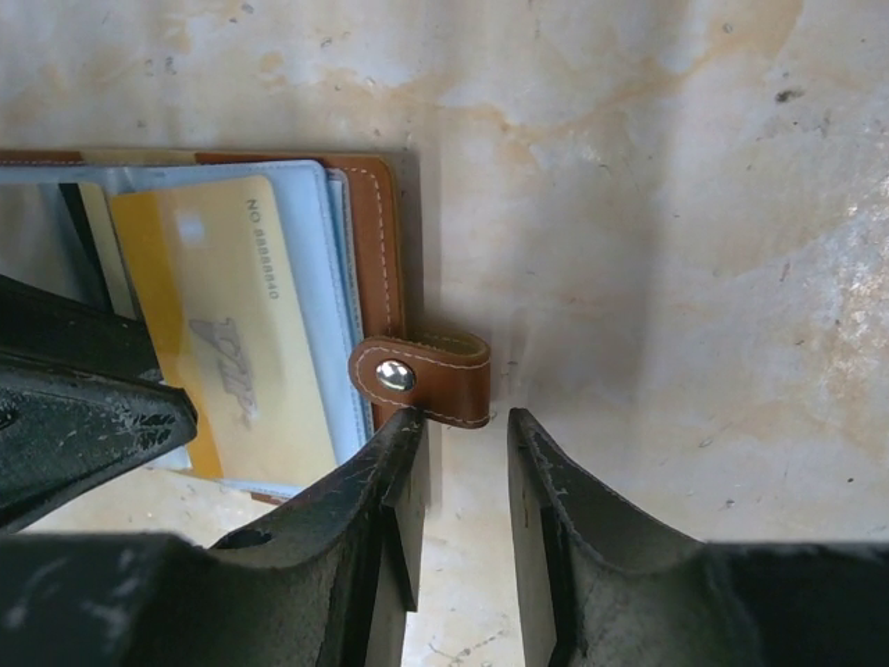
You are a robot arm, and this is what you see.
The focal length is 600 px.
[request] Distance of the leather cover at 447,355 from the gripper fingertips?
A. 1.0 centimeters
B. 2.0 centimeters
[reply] B
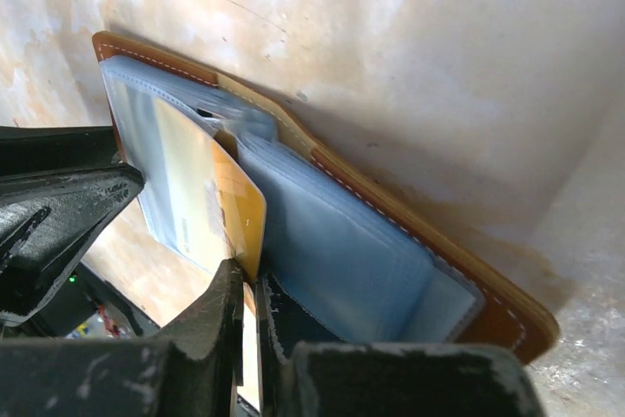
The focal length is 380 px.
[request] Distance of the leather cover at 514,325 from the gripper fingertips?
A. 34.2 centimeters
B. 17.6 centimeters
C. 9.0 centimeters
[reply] C
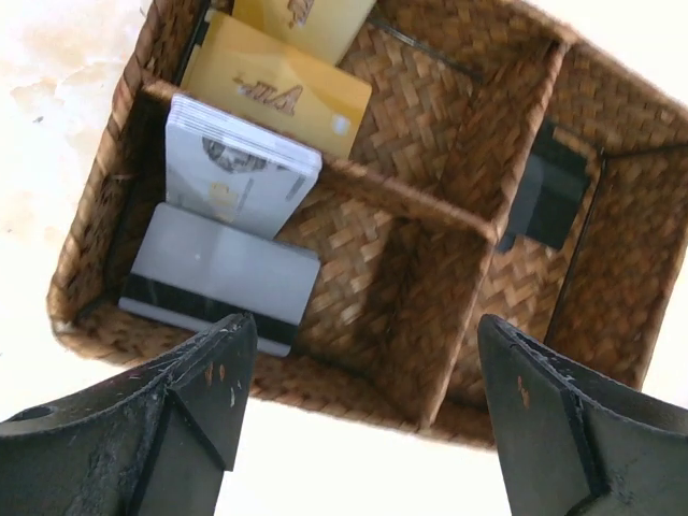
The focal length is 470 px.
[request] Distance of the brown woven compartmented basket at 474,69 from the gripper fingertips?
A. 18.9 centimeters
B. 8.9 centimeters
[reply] A
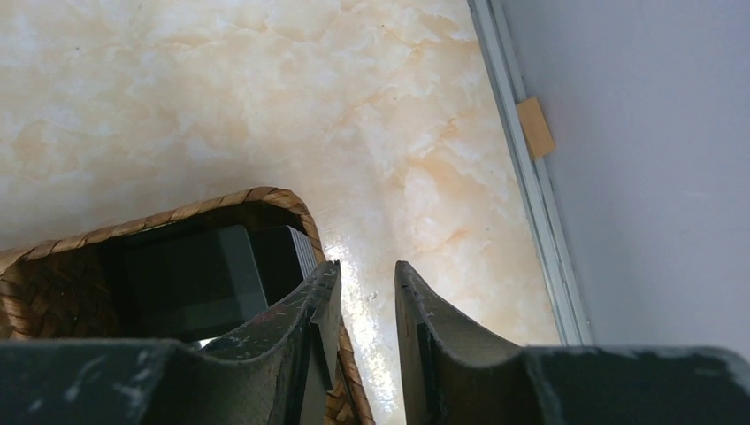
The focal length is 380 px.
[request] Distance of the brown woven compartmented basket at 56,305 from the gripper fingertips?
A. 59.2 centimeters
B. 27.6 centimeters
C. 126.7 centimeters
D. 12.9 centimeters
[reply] D
